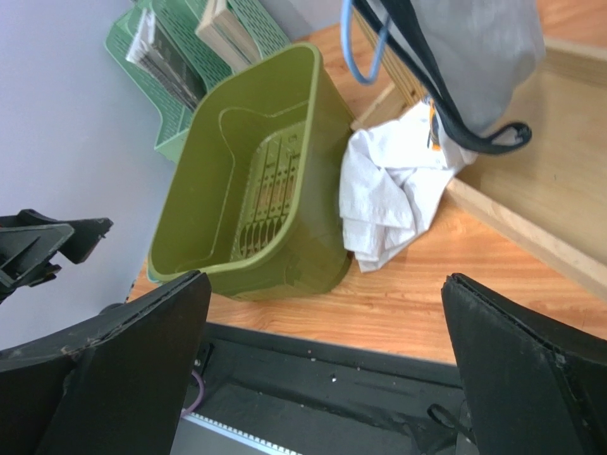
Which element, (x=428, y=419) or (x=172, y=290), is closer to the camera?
(x=172, y=290)

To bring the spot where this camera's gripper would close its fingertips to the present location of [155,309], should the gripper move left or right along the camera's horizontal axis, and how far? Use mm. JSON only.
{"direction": "left", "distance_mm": 45}

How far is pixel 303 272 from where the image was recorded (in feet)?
1.750

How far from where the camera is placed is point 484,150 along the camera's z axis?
361mm

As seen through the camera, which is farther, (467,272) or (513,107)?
(513,107)

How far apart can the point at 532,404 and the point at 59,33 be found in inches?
43.11

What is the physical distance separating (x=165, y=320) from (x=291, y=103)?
2.262 ft

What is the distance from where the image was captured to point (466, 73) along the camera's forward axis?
0.312 meters

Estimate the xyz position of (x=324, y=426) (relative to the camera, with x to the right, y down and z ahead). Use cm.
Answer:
(2.7, 24.8, 50.7)

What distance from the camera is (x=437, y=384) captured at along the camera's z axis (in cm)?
45.4

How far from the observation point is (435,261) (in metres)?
0.521

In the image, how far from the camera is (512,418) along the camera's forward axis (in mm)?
88

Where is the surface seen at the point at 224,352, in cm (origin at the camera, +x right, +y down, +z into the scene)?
(-12.8, 20.3, 67.0)

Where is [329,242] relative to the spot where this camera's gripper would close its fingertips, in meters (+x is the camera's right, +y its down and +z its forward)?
(0.029, 0.004, 0.395)

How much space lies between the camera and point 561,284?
1.385 ft

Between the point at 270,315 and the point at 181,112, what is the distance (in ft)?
1.898

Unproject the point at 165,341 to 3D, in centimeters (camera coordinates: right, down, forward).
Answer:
(-3.7, 3.1, 11.3)

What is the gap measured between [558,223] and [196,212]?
533 millimetres

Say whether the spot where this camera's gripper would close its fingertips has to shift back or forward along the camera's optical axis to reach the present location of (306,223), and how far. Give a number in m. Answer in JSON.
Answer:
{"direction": "forward", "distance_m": 0.344}

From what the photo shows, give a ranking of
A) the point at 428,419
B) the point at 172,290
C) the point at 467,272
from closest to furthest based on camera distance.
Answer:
the point at 172,290 → the point at 428,419 → the point at 467,272

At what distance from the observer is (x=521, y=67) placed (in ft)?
1.080

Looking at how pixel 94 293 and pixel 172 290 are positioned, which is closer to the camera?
pixel 172 290

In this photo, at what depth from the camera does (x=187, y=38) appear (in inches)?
36.58

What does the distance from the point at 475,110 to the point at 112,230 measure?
2.854ft

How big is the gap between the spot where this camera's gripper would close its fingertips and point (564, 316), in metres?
0.378

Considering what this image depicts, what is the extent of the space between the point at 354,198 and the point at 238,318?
0.995 feet

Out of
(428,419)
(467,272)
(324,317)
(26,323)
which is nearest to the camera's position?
(428,419)
